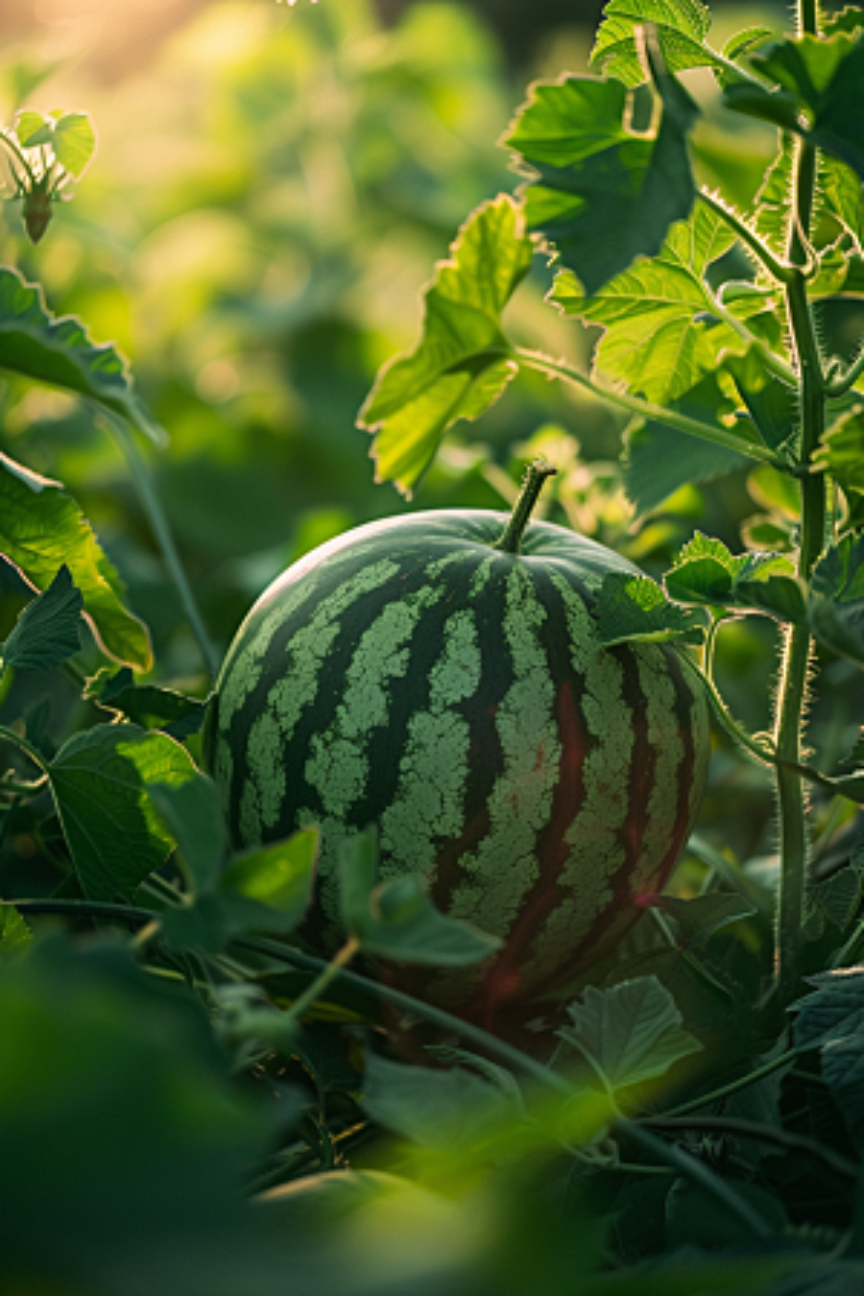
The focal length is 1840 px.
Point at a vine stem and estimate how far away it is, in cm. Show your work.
Pixel: (649, 407)
Endpoints: (511, 352), (787, 468)
Apparent size = √((787 - 511)² + (468 - 352)²) = 299 px
Actual size ≈ 13.8 cm
Depth = focal length · actual size / apparent size = 1840 · 13.8 / 299 = 84.9 cm
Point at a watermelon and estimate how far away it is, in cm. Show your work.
Pixel: (465, 735)
Endpoints: (269, 591), (660, 885)
Apparent size = √((660 - 269)² + (885 - 591)²) = 489 px
Actual size ≈ 23.7 cm
Depth = focal length · actual size / apparent size = 1840 · 23.7 / 489 = 89.2 cm
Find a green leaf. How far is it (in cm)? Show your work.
Pixel: (450, 347)
Endpoints: (390, 479), (514, 203)
Apparent size = √((514 - 390)² + (479 - 203)²) = 303 px
Actual size ≈ 14.3 cm
Depth = focal length · actual size / apparent size = 1840 · 14.3 / 303 = 86.8 cm
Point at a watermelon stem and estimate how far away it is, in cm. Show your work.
Pixel: (525, 505)
Endpoints: (505, 551), (542, 459)
Apparent size = √((542 - 505)² + (551 - 459)²) = 99 px
Actual size ≈ 5.1 cm
Depth = focal length · actual size / apparent size = 1840 · 5.1 / 99 = 94.8 cm
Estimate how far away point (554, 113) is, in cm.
75.2
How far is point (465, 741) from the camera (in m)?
0.864
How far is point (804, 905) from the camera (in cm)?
88.7
